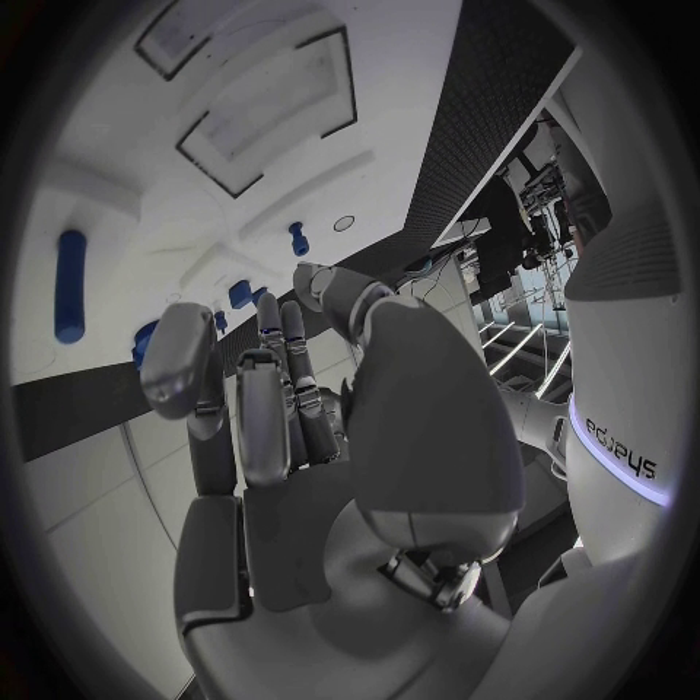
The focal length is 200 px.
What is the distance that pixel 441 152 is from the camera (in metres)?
0.134

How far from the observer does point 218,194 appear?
87 mm

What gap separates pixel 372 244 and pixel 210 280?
0.228m

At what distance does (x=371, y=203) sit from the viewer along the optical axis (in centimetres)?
17.2

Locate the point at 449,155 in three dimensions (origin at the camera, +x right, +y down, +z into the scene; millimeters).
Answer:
(102, -152, 140)

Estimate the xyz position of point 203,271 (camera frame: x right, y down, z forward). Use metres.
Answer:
(-0.121, -0.053, 0.137)

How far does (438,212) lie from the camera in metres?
0.266

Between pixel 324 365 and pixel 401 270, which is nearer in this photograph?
pixel 401 270

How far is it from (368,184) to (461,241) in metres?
0.584

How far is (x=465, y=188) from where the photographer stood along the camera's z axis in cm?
21.3

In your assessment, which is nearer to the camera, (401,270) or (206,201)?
(206,201)

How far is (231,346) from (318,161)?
0.401 metres

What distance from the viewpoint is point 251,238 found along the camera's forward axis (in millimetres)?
136

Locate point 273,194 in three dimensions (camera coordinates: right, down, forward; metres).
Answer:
(-0.047, -0.082, 0.109)

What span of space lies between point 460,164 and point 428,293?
3.933ft

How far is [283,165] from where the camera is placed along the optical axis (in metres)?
0.091

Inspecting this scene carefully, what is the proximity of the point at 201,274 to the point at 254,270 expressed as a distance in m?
0.053

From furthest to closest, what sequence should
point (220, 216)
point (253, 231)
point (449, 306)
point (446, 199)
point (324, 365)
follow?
1. point (324, 365)
2. point (449, 306)
3. point (446, 199)
4. point (253, 231)
5. point (220, 216)

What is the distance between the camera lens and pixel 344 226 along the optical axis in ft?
0.621

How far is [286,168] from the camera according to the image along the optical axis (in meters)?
0.094

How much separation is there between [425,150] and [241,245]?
164 mm

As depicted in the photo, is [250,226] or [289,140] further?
[250,226]

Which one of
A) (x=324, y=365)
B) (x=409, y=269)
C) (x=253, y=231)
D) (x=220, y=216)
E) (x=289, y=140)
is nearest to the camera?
(x=289, y=140)
